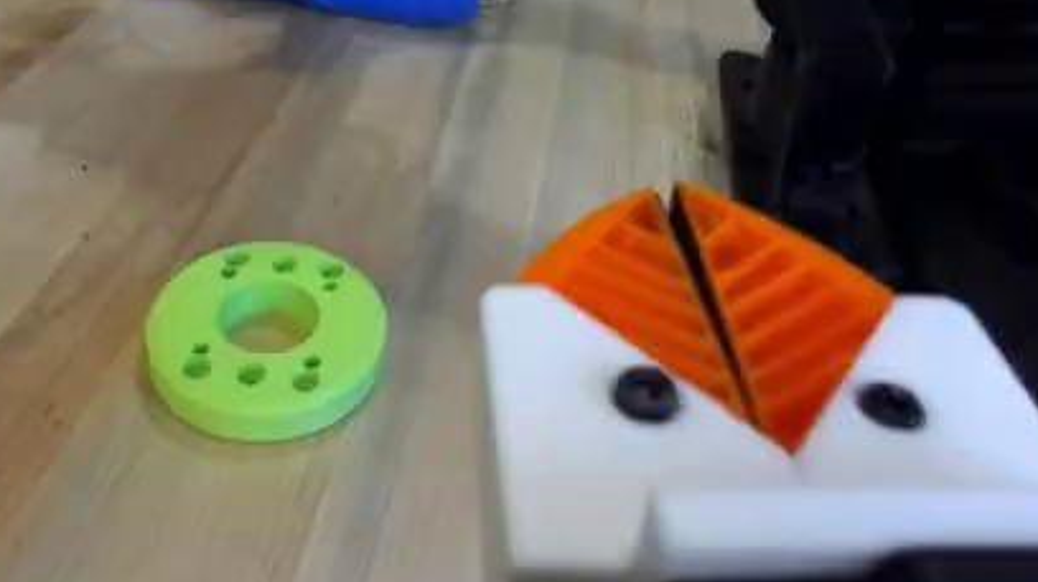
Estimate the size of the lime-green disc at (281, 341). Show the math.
Real size ~ 8.6 cm
Endpoints: (146, 341), (385, 341)
Size in pixels = 385 - 146 = 239 px
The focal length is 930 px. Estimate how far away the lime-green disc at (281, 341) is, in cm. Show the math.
Depth = focal length * real size / size in pixels = 930 * 8.6 / 239 = 33.5 cm
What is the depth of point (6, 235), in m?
0.395
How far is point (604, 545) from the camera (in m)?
0.093
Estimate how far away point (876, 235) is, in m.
0.462
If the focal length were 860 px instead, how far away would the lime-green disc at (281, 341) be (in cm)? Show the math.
Depth = focal length * real size / size in pixels = 860 * 8.6 / 239 = 30.9 cm
